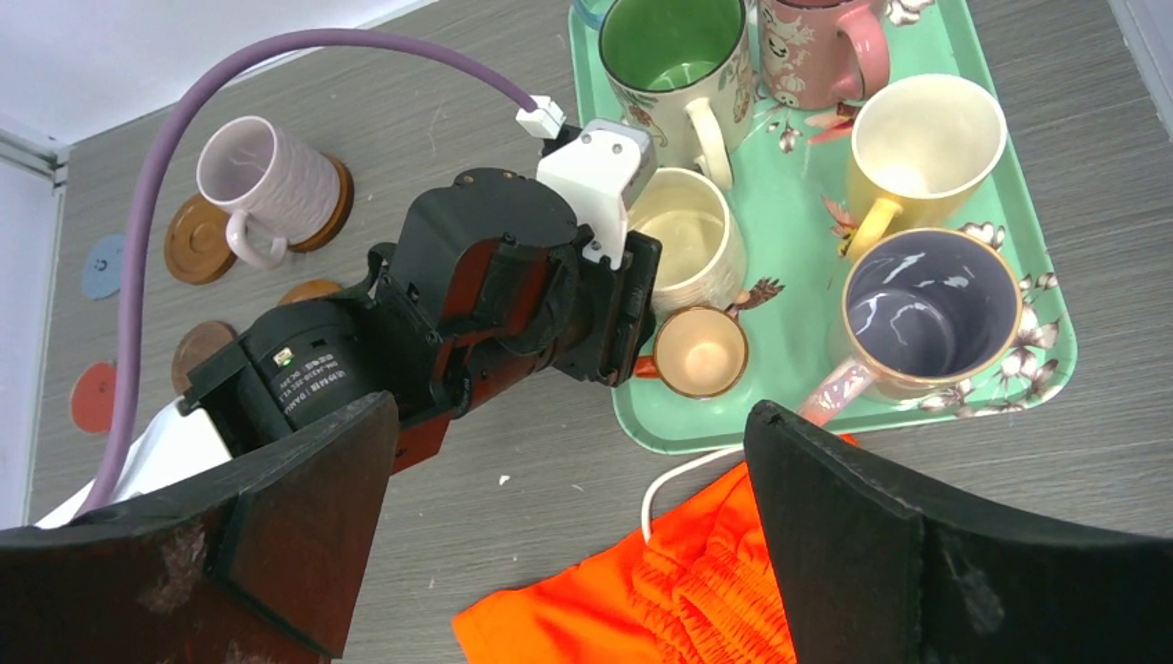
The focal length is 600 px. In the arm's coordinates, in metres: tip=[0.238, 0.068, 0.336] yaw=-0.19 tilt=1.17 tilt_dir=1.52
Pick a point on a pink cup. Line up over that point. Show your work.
Pink cup: at (825, 44)
Spot straight below the gripper: (715, 474)
Gap right in the image ≈ 0.103 m
Gap up in the image ≈ 0.275 m
Image right, in the arm's axes = (cos(yaw), sin(yaw)) = (cos(-0.19), sin(-0.19)) = (0.982, -0.189)
Image up, in the arm's axes = (-sin(yaw), cos(yaw)) = (0.189, 0.982)
Move = gap right · image right + gap up · image up = 0.103 · (0.982, -0.189) + 0.275 · (0.189, 0.982) = (0.153, 0.251) m
Goal = tip + move = (0.238, 0.068) + (0.153, 0.251) = (0.391, 0.319) m
Distance to move = √(0.153² + 0.251²) = 0.294 m
Already lined up (within 0.02 m)? 0.294 ≥ 0.02, so no
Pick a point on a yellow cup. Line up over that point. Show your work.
Yellow cup: at (930, 123)
Spot straight below the gripper: (715, 474)
Gap right in the image ≈ 0.158 m
Gap up in the image ≈ 0.209 m
Image right, in the arm's axes = (cos(yaw), sin(yaw)) = (cos(-0.19), sin(-0.19)) = (0.982, -0.189)
Image up, in the arm's axes = (-sin(yaw), cos(yaw)) = (0.189, 0.982)
Move = gap right · image right + gap up · image up = 0.158 · (0.982, -0.189) + 0.209 · (0.189, 0.982) = (0.195, 0.175) m
Goal = tip + move = (0.238, 0.068) + (0.195, 0.175) = (0.433, 0.243) m
Distance to move = √(0.195² + 0.175²) = 0.262 m
Already lined up (within 0.02 m)? 0.262 ≥ 0.02, so no
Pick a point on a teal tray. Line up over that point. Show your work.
Teal tray: at (787, 190)
Spot straight below the gripper: (715, 474)
Gap right in the image ≈ 0.072 m
Gap up in the image ≈ 0.217 m
Image right, in the arm's axes = (cos(yaw), sin(yaw)) = (cos(-0.19), sin(-0.19)) = (0.982, -0.189)
Image up, in the arm's axes = (-sin(yaw), cos(yaw)) = (0.189, 0.982)
Move = gap right · image right + gap up · image up = 0.072 · (0.982, -0.189) + 0.217 · (0.189, 0.982) = (0.112, 0.199) m
Goal = tip + move = (0.238, 0.068) + (0.112, 0.199) = (0.350, 0.267) m
Distance to move = √(0.112² + 0.199²) = 0.228 m
Already lined up (within 0.02 m)? 0.228 ≥ 0.02, so no
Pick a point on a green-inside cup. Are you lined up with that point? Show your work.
Green-inside cup: at (670, 40)
Spot straight below the gripper: (715, 474)
Gap right in the image ≈ -0.005 m
Gap up in the image ≈ 0.332 m
Image right, in the arm's axes = (cos(yaw), sin(yaw)) = (cos(-0.19), sin(-0.19)) = (0.982, -0.189)
Image up, in the arm's axes = (-sin(yaw), cos(yaw)) = (0.189, 0.982)
Move = gap right · image right + gap up · image up = -0.005 · (0.982, -0.189) + 0.332 · (0.189, 0.982) = (0.058, 0.327) m
Goal = tip + move = (0.238, 0.068) + (0.058, 0.327) = (0.296, 0.395) m
Distance to move = √(0.058² + 0.327²) = 0.332 m
Lined up (within 0.02 m)? 0.332 ≥ 0.02, so no
